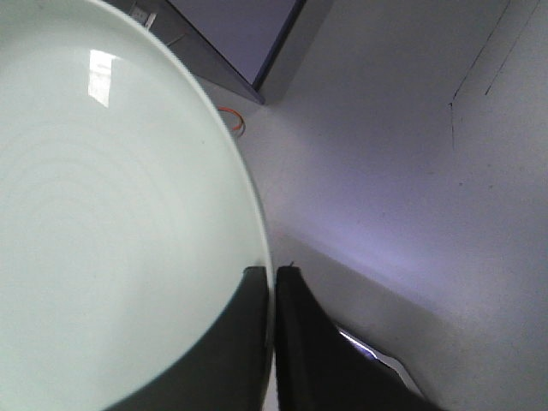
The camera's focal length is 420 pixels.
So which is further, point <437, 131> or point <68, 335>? point <437, 131>
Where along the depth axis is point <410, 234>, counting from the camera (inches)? 41.9 inches
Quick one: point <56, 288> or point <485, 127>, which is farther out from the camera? point <485, 127>
